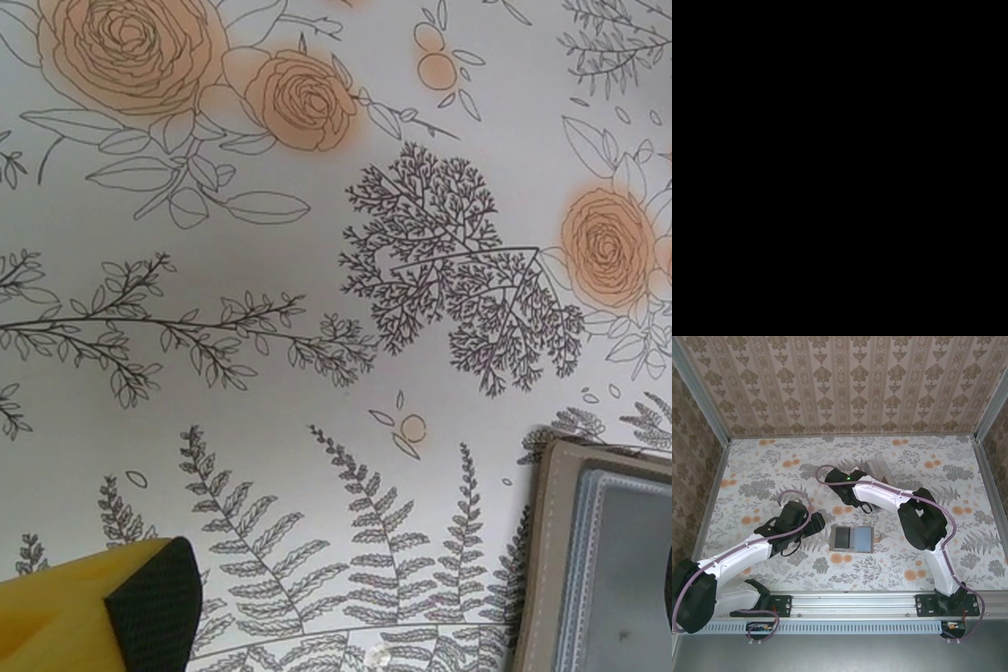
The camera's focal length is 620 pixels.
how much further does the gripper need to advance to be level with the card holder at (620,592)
Roughly 5.8cm

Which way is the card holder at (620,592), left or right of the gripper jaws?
Right

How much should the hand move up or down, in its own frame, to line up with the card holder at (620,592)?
Down: 7.1cm

